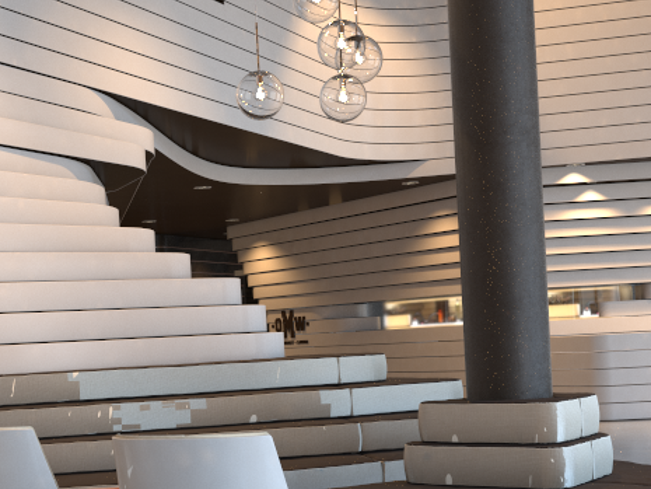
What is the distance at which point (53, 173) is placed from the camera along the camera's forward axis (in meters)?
8.20

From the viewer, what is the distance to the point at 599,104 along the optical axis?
524 inches

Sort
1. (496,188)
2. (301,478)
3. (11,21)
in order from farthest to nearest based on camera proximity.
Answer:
(11,21) > (301,478) > (496,188)

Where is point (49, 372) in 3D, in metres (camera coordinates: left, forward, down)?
(1.54, 6.78, 0.71)

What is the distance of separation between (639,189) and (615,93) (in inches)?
45.5

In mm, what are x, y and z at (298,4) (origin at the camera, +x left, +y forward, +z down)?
(99, 4444, -835)

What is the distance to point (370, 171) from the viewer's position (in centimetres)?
1367

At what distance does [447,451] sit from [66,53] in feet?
14.8

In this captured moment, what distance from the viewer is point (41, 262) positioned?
7.19 meters

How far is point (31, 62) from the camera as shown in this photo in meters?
8.14

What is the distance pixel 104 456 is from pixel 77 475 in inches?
7.2

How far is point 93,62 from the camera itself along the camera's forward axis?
8.82 m

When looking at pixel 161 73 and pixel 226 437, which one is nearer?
pixel 226 437

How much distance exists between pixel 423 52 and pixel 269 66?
2.67 metres

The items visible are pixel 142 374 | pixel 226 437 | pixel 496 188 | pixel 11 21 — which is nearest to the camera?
pixel 226 437

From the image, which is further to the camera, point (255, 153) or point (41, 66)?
point (255, 153)

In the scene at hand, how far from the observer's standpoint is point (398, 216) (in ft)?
49.2

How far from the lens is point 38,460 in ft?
14.3

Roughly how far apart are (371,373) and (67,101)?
2.88 m

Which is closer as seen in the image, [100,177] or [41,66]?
[41,66]

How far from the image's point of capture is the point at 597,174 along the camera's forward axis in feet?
44.6

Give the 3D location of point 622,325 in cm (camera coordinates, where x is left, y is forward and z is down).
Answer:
(-332, 1427, 93)

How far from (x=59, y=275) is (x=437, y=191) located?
7.64m
